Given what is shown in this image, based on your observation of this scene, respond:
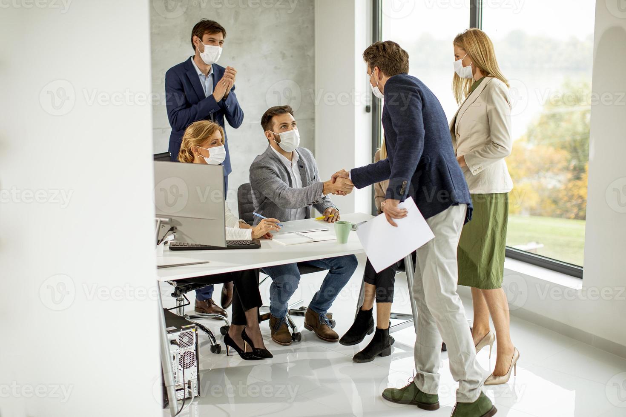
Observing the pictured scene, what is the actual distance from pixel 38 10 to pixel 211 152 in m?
1.51

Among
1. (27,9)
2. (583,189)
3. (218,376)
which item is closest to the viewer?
(27,9)

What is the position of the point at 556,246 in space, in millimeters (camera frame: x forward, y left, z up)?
(3682, -1565, -242)

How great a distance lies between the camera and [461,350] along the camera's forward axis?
231 cm

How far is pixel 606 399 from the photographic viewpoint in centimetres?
263

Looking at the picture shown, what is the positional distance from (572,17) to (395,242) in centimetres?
209

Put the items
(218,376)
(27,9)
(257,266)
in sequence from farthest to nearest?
(218,376), (257,266), (27,9)

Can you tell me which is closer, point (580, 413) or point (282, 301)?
point (580, 413)

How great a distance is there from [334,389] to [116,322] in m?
1.47

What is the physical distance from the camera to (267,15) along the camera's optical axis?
198 inches

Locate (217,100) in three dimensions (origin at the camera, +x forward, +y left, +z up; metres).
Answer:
(3.55, 0.59, 0.67)

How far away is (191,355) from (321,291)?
3.26 ft

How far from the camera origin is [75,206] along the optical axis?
1463 mm

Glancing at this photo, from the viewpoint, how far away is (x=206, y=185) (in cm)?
223

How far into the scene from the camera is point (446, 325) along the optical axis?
90.9 inches

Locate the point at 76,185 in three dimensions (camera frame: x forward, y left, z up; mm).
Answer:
(1457, 600, 58)

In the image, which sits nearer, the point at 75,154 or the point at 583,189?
the point at 75,154

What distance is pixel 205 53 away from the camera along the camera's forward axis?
3.57 m

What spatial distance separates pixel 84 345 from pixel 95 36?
797 millimetres

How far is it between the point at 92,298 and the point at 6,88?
569mm

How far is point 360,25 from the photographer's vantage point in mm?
4906

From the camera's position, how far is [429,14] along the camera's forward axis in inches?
180

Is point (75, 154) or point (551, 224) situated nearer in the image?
point (75, 154)
